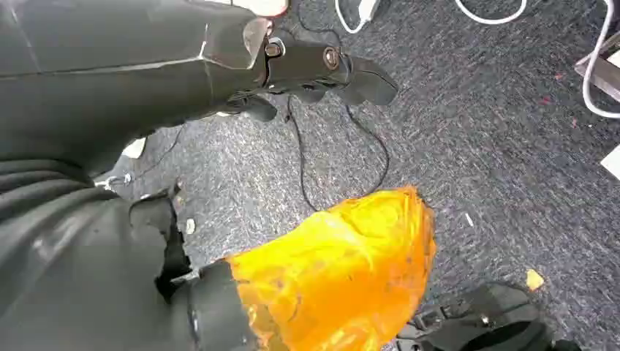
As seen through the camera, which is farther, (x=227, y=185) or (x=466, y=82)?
(x=227, y=185)

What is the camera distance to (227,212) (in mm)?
947

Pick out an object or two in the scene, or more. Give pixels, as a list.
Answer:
- orange bag (343, 270)

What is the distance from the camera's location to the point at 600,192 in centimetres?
49.5

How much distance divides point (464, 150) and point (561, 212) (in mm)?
190

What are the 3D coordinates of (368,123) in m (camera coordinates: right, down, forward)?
(0.126, -0.128, 0.743)

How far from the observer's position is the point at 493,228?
56.4 cm

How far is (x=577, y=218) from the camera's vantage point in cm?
50.4

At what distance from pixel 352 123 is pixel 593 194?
0.47m

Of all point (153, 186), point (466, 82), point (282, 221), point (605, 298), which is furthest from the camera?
point (153, 186)

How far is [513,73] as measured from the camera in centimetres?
59.2

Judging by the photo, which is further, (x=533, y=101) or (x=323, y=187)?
(x=323, y=187)

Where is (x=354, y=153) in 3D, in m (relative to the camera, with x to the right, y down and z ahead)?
(0.092, -0.057, 0.748)

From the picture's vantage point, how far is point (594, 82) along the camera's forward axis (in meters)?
0.52

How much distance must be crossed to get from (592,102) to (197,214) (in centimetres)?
101.9

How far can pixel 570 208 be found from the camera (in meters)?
0.51

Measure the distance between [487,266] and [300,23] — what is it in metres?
0.80

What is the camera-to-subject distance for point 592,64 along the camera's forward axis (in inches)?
20.35
